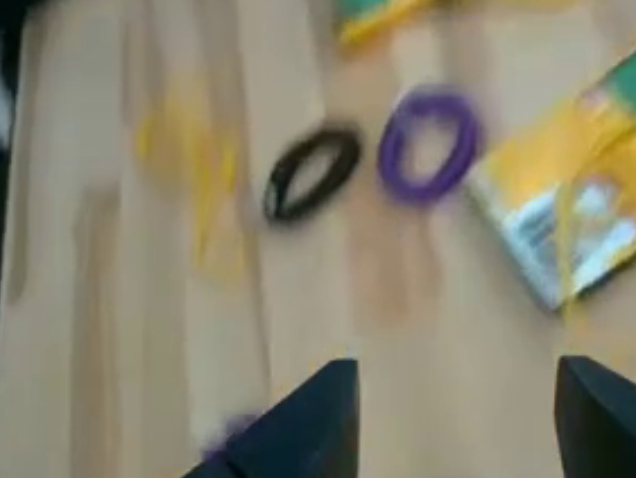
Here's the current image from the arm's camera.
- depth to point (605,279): 10 in
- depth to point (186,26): 18 in
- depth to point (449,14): 14 in
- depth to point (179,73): 18 in
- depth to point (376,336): 12 in
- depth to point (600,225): 10 in
